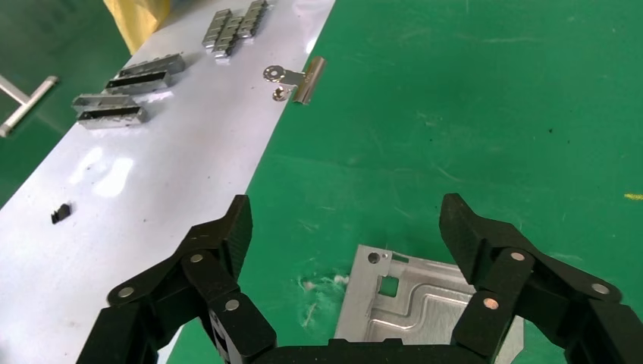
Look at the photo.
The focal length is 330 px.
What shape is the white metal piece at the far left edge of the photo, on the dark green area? It is shaped like the letter T.
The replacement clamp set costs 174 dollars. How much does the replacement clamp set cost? 174 dollars
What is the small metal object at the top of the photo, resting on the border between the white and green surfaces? A metal clip
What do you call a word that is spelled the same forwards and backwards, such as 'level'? It is called a palindrome.
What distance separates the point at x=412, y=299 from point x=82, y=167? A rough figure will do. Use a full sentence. The distance from the point at x=412, y=299 to point x=82, y=167 is 0.55 meters.
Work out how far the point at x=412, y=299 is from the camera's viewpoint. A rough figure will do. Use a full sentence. From the viewpoint of this photo, the point at x=412, y=299 is 0.22 meters away.
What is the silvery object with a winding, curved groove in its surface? A machined metal plate
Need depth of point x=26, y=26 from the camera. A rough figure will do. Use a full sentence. The camera's distance to point x=26, y=26 comes out to 2.47 meters.
